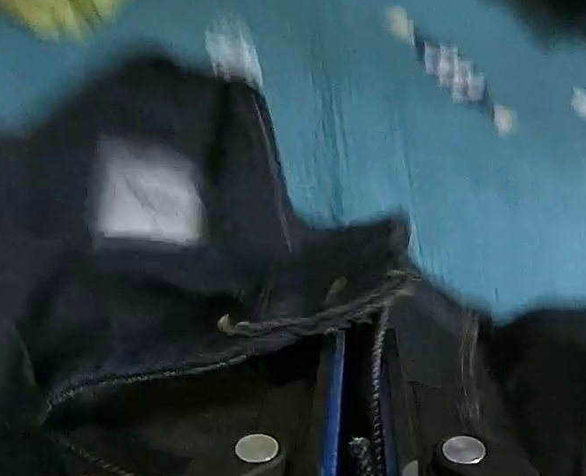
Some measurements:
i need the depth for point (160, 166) 27.7 centimeters.
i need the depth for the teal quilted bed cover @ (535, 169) 44.7 centimeters.
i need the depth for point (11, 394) 19.9 centimeters.
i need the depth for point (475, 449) 7.7 centimeters.
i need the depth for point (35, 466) 18.8 centimeters.
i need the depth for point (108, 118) 27.3 centimeters.
